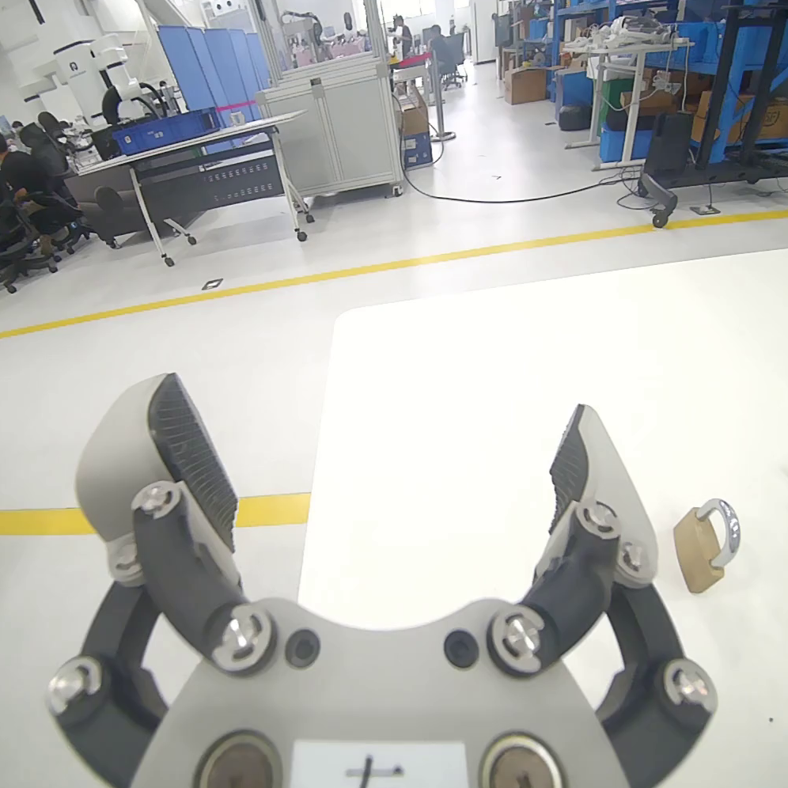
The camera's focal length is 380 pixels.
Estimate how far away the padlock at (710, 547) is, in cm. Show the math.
Actual size: about 4.5 cm
Edge pixels: (697, 507), (721, 578)
Size in the image = sqrt((721 - 697)^2 + (578 - 507)^2) = 75 px
Distance from the camera = focal length * actual size / size in the image = 380 * 4.5 / 75 = 22.8 cm
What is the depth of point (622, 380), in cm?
36.7
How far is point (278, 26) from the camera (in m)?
2.432
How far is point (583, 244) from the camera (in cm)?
195.8
